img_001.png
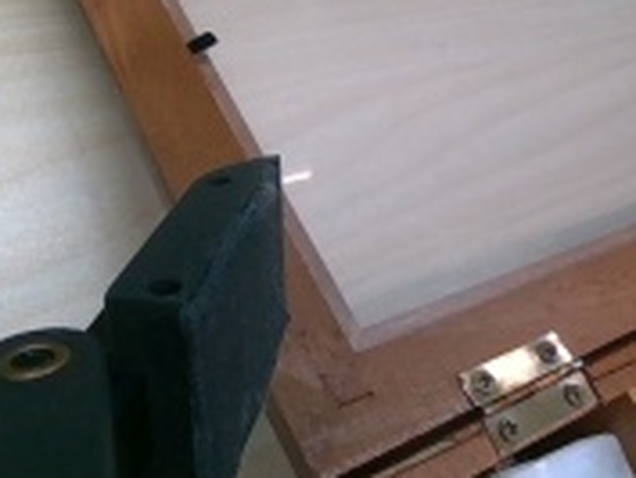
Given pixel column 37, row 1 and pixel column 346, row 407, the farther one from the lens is pixel column 37, row 1.
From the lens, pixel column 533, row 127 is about 23.6 cm away.
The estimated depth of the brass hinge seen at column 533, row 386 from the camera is 13.9 cm.
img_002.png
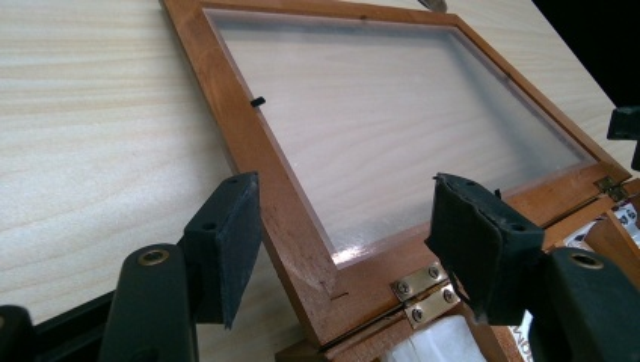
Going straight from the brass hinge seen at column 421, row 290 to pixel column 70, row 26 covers 19.6 cm.
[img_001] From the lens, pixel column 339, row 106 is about 21.8 cm away.
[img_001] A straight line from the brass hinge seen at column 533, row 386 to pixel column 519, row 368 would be 0.4 cm long.
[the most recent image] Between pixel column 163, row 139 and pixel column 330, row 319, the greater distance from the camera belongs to pixel column 163, row 139.
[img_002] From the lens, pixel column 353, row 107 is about 21.3 cm away.
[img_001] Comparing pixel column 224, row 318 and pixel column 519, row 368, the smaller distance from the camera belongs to pixel column 224, row 318.
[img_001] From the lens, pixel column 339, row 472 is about 12.5 cm away.
